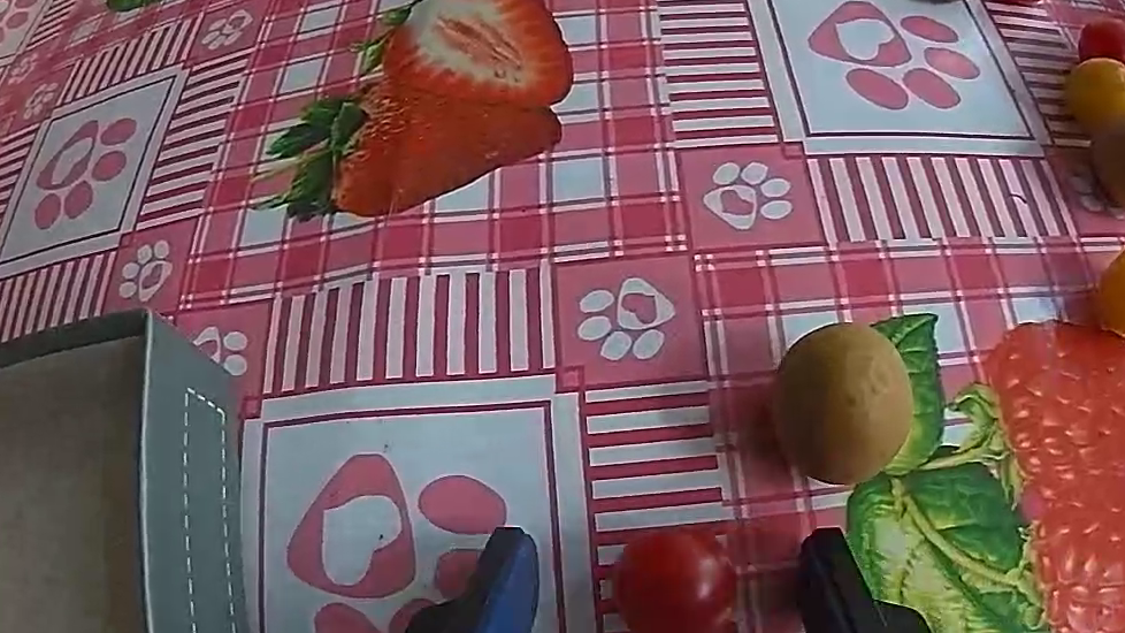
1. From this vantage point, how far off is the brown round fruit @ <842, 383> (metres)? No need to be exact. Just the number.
0.11
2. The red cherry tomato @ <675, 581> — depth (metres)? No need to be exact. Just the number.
0.11
